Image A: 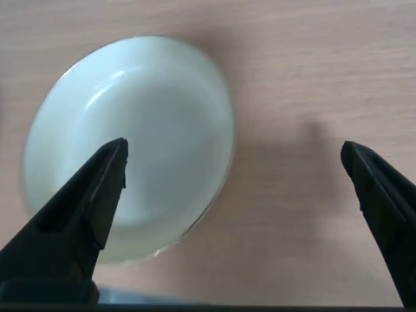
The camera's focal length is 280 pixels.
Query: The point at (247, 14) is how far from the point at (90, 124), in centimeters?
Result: About 13.5 centimetres.
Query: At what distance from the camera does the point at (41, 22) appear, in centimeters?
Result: About 25.7 centimetres.
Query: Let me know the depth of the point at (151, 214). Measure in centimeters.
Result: About 18.0 centimetres.
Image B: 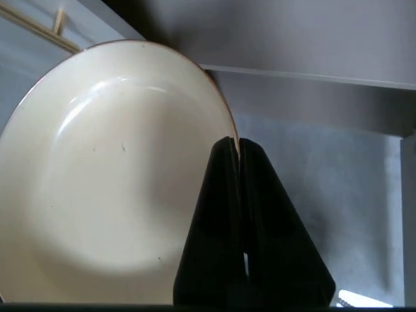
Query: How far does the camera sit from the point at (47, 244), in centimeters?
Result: About 17.5 centimetres.
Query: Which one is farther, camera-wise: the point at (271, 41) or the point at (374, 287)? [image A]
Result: The point at (271, 41).
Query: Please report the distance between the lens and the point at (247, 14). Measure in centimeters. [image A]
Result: About 19.7 centimetres.
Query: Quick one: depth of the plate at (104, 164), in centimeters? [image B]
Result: About 18.5 centimetres.
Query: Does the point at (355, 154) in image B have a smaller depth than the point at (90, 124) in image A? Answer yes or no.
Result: No.
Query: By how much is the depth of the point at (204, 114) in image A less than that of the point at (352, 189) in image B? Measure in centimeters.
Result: 52.5 centimetres.
